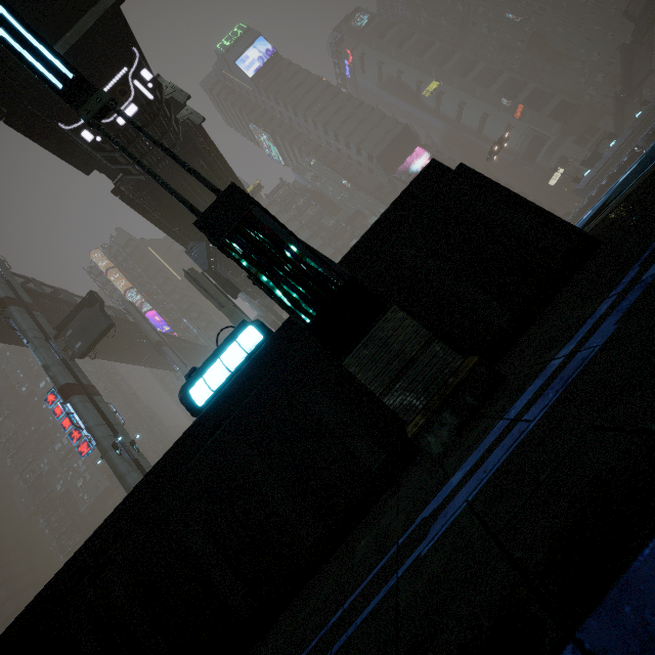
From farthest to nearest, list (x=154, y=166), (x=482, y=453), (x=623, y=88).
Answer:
(x=623, y=88)
(x=154, y=166)
(x=482, y=453)

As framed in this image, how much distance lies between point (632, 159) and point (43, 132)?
4778cm

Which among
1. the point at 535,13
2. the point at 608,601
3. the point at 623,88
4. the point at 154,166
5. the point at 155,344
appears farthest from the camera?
the point at 535,13

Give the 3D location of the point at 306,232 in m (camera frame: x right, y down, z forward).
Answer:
(-4.02, -18.13, 62.72)

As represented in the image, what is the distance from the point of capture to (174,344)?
154 feet

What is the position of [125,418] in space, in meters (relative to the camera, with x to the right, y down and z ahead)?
(-41.74, 18.70, 67.62)

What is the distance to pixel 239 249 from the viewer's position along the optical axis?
11.9 feet

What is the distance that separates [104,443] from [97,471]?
56589 mm

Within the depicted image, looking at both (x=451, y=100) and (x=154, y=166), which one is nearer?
(x=154, y=166)

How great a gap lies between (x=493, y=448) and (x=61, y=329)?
1137 inches

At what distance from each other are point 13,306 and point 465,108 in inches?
3453

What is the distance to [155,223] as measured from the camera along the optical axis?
19.7 m

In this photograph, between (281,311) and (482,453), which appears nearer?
(482,453)

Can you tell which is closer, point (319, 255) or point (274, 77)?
point (319, 255)

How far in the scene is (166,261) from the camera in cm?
7538

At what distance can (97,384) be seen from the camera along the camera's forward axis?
230 feet

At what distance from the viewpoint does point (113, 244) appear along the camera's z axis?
74.6 m

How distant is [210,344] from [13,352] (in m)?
57.6

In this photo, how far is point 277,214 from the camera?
6544 centimetres

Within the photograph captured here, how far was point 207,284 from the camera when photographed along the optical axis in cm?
1980

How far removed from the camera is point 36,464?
6506cm

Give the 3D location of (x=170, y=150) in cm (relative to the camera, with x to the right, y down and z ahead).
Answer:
(-181, -204, 378)

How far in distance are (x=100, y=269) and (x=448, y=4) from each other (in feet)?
335
